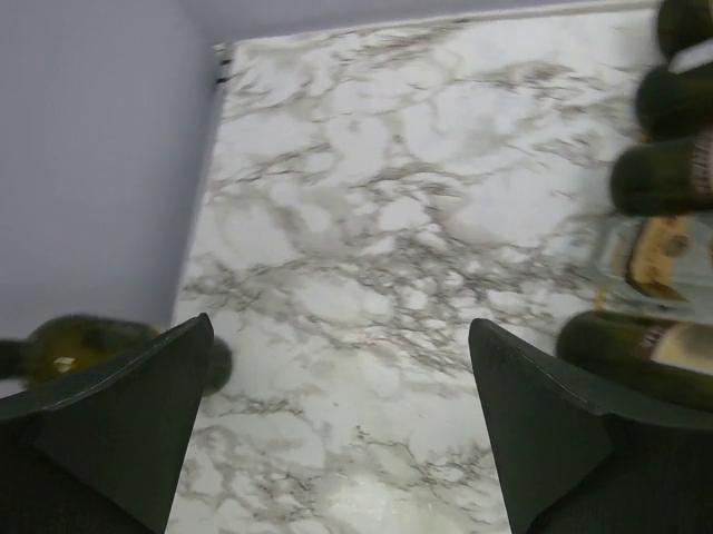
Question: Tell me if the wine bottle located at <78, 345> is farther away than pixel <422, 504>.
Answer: nope

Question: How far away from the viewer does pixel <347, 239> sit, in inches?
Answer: 19.8 in

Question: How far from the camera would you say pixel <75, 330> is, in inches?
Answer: 12.8 in

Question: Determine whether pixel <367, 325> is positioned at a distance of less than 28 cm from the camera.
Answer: nope

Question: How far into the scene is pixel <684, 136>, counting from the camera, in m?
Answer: 0.351 m

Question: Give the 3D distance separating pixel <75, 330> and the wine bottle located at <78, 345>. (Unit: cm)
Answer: 1.2 cm

